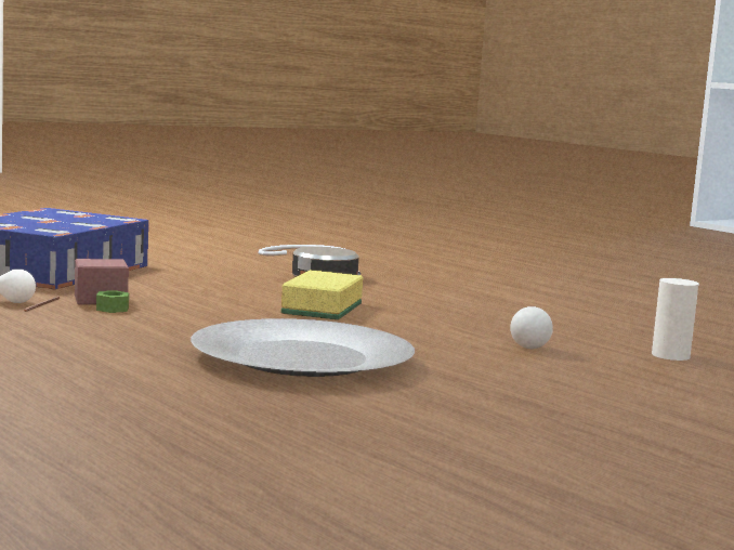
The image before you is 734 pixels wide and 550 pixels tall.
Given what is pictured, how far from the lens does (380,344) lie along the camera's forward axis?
3.705ft

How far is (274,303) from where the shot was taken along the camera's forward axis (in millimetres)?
1345

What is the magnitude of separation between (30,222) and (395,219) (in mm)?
888

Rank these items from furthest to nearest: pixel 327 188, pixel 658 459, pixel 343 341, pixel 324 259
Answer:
pixel 327 188
pixel 324 259
pixel 343 341
pixel 658 459

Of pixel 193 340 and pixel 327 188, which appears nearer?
pixel 193 340

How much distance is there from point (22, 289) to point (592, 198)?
183.3cm

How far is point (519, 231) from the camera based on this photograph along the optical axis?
2131 millimetres

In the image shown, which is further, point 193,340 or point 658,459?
point 193,340

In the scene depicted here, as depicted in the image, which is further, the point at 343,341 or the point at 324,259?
the point at 324,259

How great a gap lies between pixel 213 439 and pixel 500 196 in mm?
1952

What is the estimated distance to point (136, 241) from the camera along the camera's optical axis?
1.497 metres

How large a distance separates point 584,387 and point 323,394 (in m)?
0.246

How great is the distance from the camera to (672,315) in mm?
1189

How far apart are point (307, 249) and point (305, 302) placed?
25.1 cm

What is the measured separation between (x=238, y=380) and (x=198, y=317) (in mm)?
249

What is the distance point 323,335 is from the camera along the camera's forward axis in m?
1.165

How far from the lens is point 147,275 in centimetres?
146.6

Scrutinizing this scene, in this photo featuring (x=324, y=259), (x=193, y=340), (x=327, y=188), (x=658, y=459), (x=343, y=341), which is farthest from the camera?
(x=327, y=188)

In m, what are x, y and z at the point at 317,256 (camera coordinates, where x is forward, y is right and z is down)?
(1.486, -0.062, -0.024)

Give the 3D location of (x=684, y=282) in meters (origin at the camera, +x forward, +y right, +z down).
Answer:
(1.200, 0.322, 0.007)

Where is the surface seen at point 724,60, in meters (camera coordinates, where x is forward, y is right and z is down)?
(2.348, 0.708, -0.425)

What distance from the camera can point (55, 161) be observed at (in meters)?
2.865

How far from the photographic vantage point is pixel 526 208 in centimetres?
251.7
